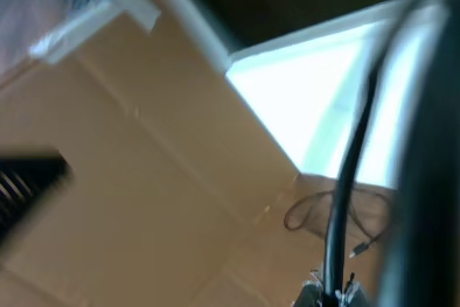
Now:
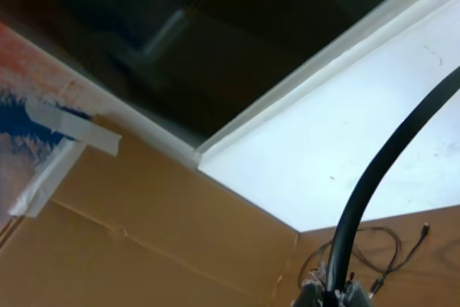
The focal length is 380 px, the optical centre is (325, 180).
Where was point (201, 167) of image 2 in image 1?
[229, 75]
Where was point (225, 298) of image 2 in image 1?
[212, 208]
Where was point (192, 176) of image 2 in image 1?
[216, 80]
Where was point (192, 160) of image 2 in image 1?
[222, 64]
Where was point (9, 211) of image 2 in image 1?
[29, 49]
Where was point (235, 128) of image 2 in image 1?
[278, 47]
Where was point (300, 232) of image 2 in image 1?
[301, 173]
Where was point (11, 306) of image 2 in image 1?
[7, 143]
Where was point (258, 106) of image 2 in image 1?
[311, 33]
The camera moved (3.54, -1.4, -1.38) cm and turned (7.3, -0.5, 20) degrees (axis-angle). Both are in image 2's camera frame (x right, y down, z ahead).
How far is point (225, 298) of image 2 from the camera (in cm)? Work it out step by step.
In image 1: (212, 208)
Lens distortion: small
With the camera's turn undone = (212, 208) rotated by (-7.3, 0.5, -20) degrees = (238, 294)
Shift in x = 238 - 225 = 13 px
Pixels from centre = 238 - 325 = -87 px
Depth = (focal length · move right - pixels from centre · move ahead) / shift = (380 · 3.54 - (-87) · (-1.38)) / 13 = (1345.2 - 120.06) / 13 = 1225.14 / 13 = 94.2 cm
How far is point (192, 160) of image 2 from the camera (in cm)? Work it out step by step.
In image 1: (222, 64)
Lens distortion: small
With the camera's turn undone = (222, 64) rotated by (-7.3, 0.5, -20) degrees = (204, 155)
Shift in x = 204 - 192 = 12 px
Pixels from centre = 204 - 325 = -121 px
Depth = (focal length · move right - pixels from centre · move ahead) / shift = (380 · 3.54 - (-121) · (-1.38)) / 12 = (1345.2 - 166.98) / 12 = 1178.22 / 12 = 98.2 cm
